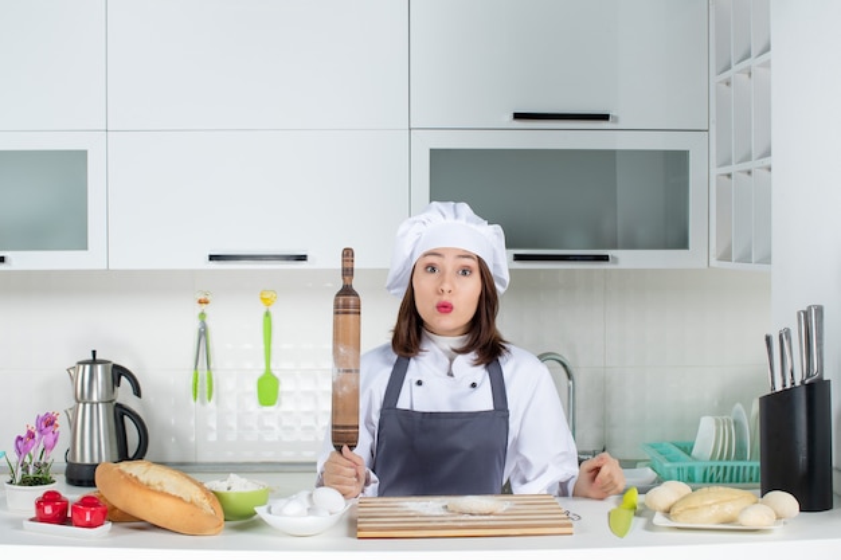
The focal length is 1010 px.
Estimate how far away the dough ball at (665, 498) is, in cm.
140.6
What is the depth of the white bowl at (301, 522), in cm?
128.5
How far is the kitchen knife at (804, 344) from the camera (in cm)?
152.2
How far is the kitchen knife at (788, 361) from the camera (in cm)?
154.6
